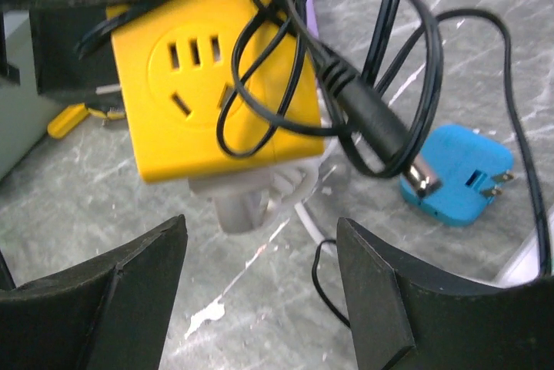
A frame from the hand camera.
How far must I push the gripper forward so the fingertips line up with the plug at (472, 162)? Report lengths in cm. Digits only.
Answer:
7.6
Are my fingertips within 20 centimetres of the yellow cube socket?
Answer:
yes
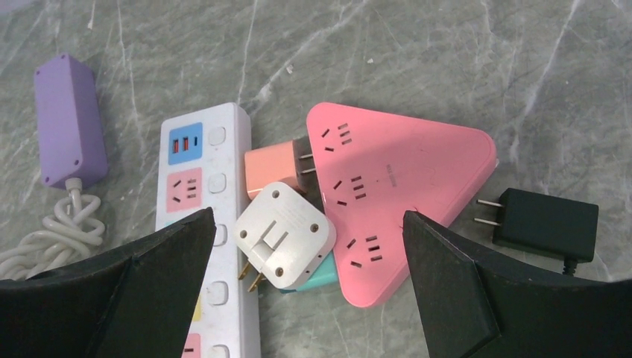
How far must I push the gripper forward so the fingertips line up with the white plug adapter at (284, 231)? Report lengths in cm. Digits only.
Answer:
3.0
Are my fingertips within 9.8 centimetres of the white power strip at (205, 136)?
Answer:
no
